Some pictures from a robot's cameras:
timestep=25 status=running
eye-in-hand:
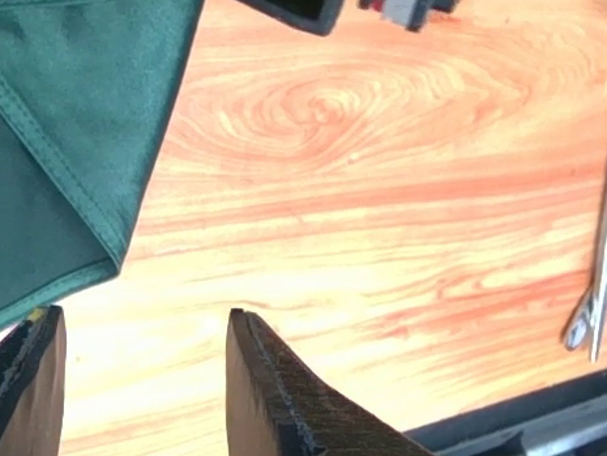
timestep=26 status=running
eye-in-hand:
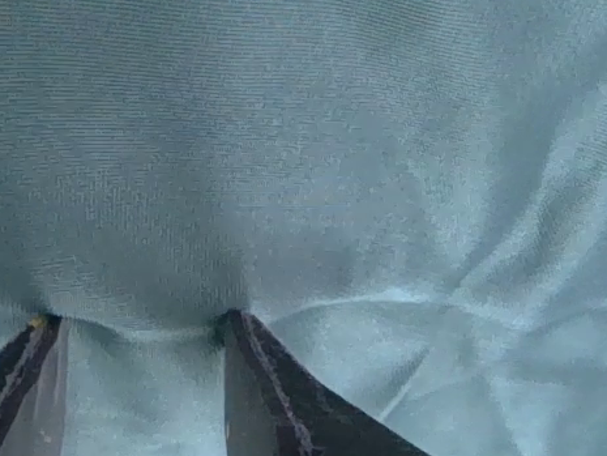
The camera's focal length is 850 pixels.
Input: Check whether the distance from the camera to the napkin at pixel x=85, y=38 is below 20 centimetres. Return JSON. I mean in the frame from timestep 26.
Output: {"estimate": true}
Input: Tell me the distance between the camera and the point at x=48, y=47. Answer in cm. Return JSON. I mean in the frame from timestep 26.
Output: {"estimate_cm": 10.5}
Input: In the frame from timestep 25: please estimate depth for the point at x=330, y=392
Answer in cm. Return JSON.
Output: {"estimate_cm": 10.7}
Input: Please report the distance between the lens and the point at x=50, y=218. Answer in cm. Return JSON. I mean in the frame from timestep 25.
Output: {"estimate_cm": 27.6}
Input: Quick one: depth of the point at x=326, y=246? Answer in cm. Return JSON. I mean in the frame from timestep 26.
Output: {"estimate_cm": 15.0}
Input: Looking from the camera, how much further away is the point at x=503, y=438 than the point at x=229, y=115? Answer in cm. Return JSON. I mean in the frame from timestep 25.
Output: {"estimate_cm": 18.2}
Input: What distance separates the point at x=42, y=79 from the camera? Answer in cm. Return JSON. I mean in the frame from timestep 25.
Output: {"estimate_cm": 25.7}
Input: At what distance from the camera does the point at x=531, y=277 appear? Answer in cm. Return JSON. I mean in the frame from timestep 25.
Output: {"estimate_cm": 44.7}
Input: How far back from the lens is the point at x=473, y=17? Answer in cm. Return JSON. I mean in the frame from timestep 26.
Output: {"estimate_cm": 12.7}
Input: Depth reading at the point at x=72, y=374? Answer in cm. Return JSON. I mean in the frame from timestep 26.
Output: {"estimate_cm": 15.6}
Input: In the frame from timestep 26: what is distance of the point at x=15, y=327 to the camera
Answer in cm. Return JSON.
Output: {"estimate_cm": 13.7}
